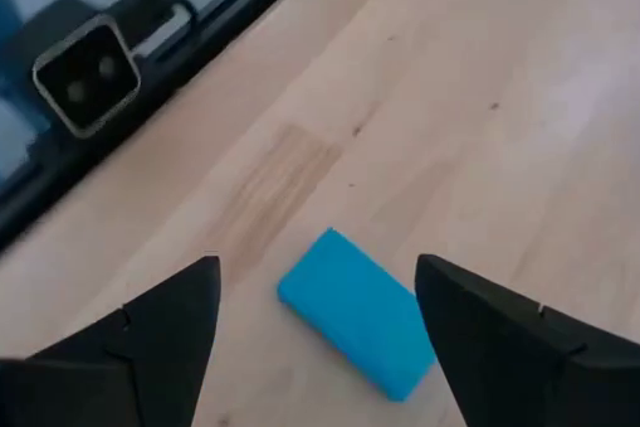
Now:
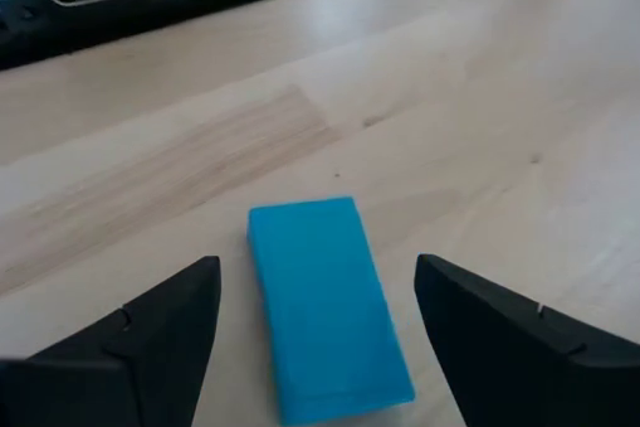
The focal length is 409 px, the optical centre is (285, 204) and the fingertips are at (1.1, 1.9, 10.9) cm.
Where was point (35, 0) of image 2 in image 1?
[61, 135]
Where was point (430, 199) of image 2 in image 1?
[424, 177]
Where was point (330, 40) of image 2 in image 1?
[296, 66]
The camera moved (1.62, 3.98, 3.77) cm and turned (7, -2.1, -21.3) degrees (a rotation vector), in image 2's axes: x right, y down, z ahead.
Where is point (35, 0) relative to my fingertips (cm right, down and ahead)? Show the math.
Same point in image 1: (61, 135)
Lens distortion: small
Without the rotation = (61, 135) rotated by (-7, 2.1, 21.3) degrees = (114, 115)
Parallax in y = 115 - 0 = 115 px
Pixels from centre = 115 - 204 = -89 px
Depth = (focal length * move down - pixels from centre * move ahead) / parallax = (409 * 3.98 - (-89) * 3.77) / 115 = (1627.82 - (-335.53)) / 115 = 1963.35 / 115 = 17.1 cm
Right of the camera ~ -10.6 cm
Down from the camera ~ -8.6 cm
Offset = (right, down, depth) - fingertips = (-10.6, -8.6, 17.1) - (1.1, 1.9, 10.9) = (-11.7, -10.5, 6.2) cm
Between the fingers? no
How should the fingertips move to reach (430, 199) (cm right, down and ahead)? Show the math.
Same point in image 1: (424, 177)
Lens distortion: small
Without the rotation = (424, 177) rotated by (-7, 2.1, 21.3) degrees = (433, 282)
Parallax in y = 282 - 199 = 83 px
Pixels from centre = 282 - 204 = 78 px
Depth = (focal length * move down - pixels from centre * move ahead) / parallax = (409 * 3.98 - 78 * 3.77) / 83 = (1627.82 - 294.06) / 83 = 1333.76 / 83 = 16.1 cm
Right of the camera = (x - centre x) * depth / focal length = (430 - 285) * 16.1 / 409 = 5.7 cm
Down from the camera = (y - centre y) * depth / focal length = (199 - 204) * 16.1 / 409 = -0.2 cm
Offset = (right, down, depth) - fingertips = (5.7, -0.2, 16.1) - (1.1, 1.9, 10.9) = (4.6, -2.1, 5.2) cm
Between the fingers? no
